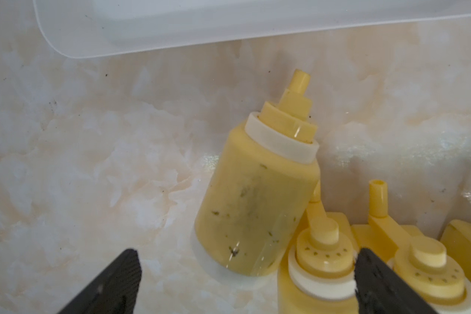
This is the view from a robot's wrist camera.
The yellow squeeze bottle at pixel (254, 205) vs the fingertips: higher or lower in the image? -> higher
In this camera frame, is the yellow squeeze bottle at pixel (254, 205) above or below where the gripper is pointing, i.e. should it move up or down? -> up
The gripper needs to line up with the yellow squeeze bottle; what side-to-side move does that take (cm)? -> right: 0.2 cm
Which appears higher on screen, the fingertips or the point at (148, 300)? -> the fingertips
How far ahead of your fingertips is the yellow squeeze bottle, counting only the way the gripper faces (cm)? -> 1.3 cm
